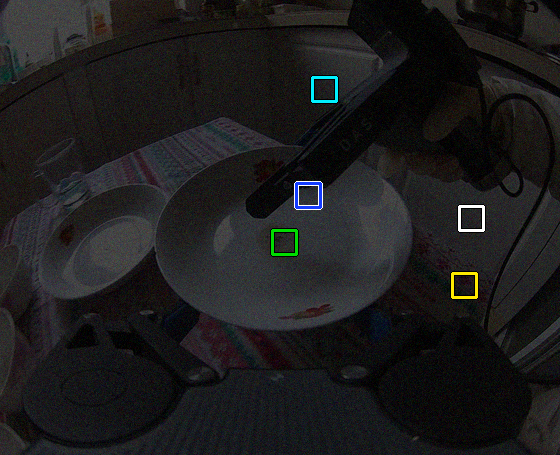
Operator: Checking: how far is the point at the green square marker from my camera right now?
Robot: 189 millimetres.
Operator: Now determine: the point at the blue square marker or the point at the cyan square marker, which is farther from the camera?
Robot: The point at the cyan square marker.
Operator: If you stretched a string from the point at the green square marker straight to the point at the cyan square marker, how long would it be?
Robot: 851 millimetres.
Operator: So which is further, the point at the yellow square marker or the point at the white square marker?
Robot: The point at the white square marker.
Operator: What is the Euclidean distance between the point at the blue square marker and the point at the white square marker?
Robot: 667 millimetres.
